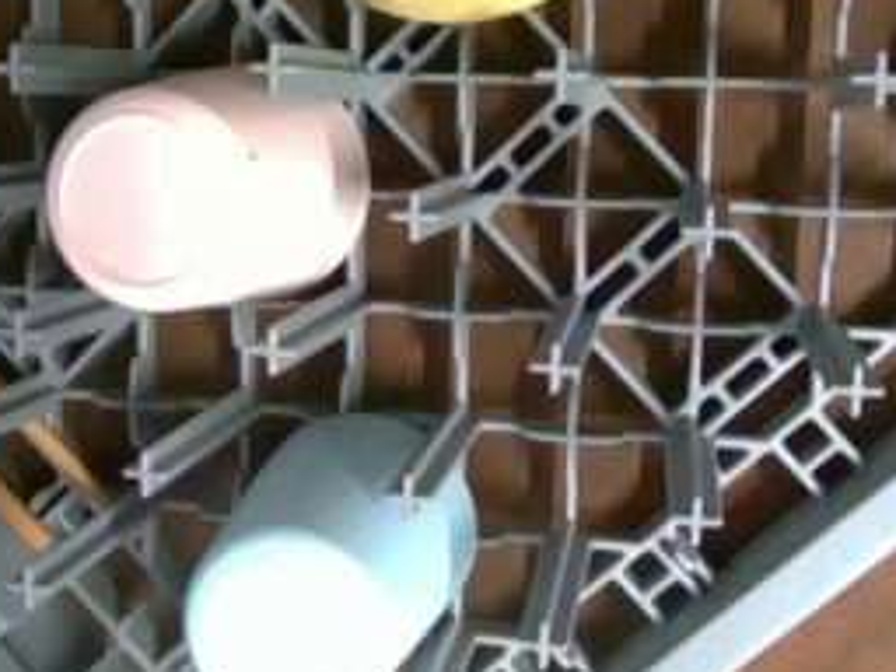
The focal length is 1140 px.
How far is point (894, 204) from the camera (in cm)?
35.3
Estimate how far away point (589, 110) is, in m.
0.35
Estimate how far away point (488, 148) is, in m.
0.37
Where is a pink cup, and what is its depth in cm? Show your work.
Location: (211, 173)
Endpoints: (188, 74), (226, 302)
Apparent size = sqrt((226 - 188)^2 + (302 - 74)^2) = 231 px
Physical size ≈ 6.1 cm
Depth = focal length * physical size / apparent size = 1140 * 6.1 / 231 = 30.1 cm
